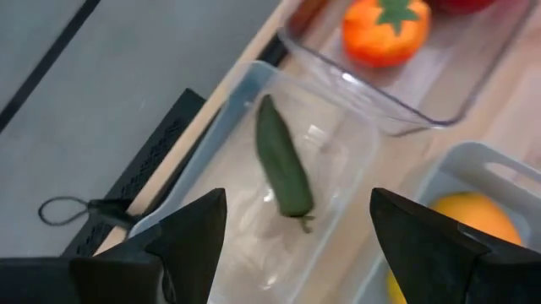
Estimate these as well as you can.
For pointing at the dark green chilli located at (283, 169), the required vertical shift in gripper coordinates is down.
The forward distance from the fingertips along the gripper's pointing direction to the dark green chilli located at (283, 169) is 14.7cm.
